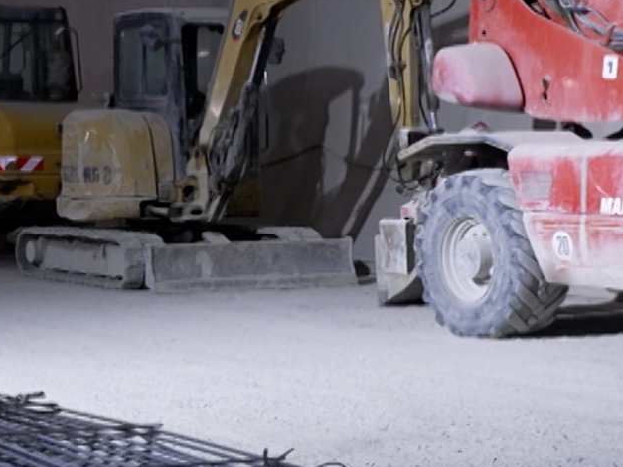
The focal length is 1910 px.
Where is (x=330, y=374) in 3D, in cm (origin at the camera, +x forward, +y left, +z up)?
(930, -9, -68)

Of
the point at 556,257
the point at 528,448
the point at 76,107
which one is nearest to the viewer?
the point at 528,448

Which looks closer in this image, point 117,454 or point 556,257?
point 117,454

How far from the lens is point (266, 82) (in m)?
15.7

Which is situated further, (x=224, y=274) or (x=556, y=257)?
(x=224, y=274)

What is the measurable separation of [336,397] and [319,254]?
5.64 m

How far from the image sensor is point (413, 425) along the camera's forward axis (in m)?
7.73

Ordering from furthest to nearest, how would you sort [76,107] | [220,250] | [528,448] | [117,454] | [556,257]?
[76,107], [220,250], [556,257], [528,448], [117,454]

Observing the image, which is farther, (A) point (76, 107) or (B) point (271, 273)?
(A) point (76, 107)

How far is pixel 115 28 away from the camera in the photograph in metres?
15.5

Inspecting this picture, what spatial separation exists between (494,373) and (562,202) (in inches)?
56.7

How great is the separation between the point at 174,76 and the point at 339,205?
1.95 metres

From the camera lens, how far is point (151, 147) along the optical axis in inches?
581

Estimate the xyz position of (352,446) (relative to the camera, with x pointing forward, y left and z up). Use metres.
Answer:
(7.23, -0.15, -0.80)

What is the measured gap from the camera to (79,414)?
6660 mm

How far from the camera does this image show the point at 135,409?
8.03 metres

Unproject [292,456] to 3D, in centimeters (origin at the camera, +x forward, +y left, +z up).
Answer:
(699, 7, -81)

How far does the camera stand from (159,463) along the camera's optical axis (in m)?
5.55

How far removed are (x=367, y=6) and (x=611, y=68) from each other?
5.21m

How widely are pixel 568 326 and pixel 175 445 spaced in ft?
16.6

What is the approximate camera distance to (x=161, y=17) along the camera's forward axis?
15.2 meters

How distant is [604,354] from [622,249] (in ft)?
1.83

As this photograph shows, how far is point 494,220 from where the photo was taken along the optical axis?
1091 centimetres
